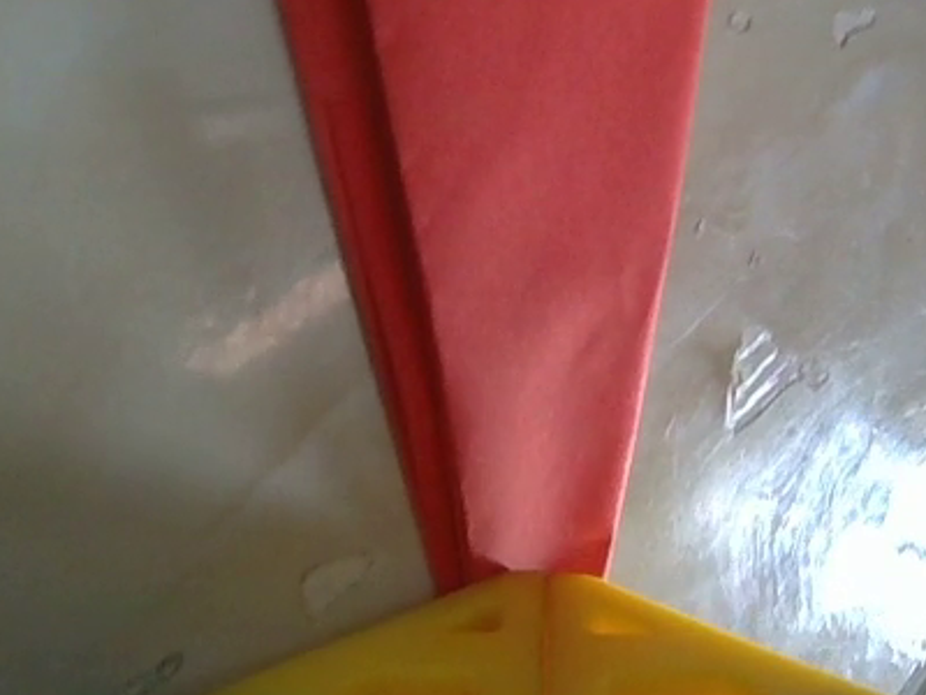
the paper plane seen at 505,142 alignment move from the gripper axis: Left by 0.3 centimetres and up by 4.8 centimetres.
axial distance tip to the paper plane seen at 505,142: 0.8 centimetres.
